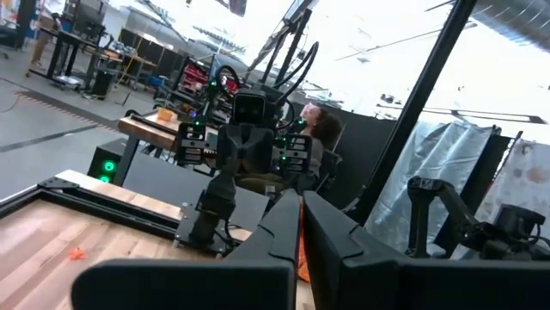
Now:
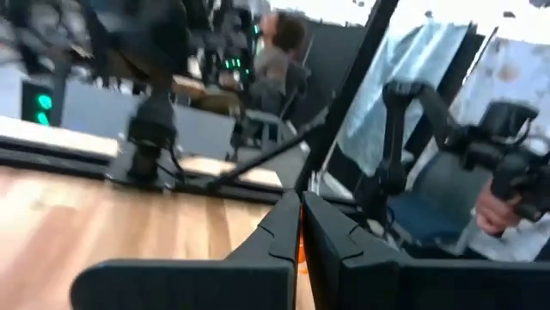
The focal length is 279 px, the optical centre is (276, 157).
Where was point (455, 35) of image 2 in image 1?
[479, 136]
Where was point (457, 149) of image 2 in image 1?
[475, 245]
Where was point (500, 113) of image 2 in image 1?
[510, 216]
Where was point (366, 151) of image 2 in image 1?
[395, 240]
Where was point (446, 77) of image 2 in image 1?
[474, 173]
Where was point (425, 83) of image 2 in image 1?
[447, 181]
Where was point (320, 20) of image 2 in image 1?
[352, 110]
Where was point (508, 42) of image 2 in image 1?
[535, 145]
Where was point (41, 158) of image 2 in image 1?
[130, 216]
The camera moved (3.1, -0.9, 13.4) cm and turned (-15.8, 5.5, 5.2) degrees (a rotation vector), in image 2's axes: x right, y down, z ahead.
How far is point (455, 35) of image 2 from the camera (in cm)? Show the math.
Same point in image 1: (479, 136)
Lens distortion: small
Corrected for the turn = (479, 136) rotated by (15.8, -5.5, -5.2) degrees = (446, 41)
Shift in x = 446 - 455 = -9 px, too small to triangulate
Estimated depth ≈ 203.5 cm
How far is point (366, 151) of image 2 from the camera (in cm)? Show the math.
Same point in image 1: (395, 240)
Lens distortion: small
Corrected for the turn = (395, 240) rotated by (15.8, -5.5, -5.2) degrees = (364, 150)
Shift in x = 364 - 366 = -2 px, too small to triangulate
Estimated depth ≈ 271.3 cm
